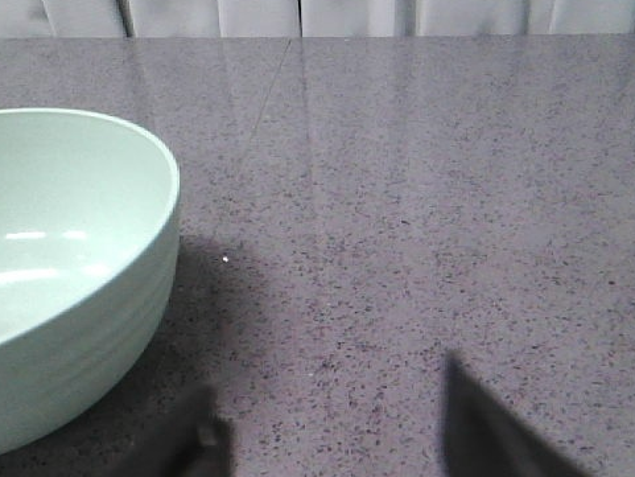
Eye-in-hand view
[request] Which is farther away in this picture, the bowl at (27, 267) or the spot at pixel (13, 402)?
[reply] bowl at (27, 267)
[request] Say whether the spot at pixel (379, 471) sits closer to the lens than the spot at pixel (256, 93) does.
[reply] yep
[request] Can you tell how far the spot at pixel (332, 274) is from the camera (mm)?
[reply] 380
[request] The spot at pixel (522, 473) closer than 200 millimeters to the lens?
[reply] yep
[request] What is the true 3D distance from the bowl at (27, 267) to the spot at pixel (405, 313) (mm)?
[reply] 212
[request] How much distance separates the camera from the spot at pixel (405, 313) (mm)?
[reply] 348
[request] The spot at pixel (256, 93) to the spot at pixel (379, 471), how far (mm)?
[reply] 416
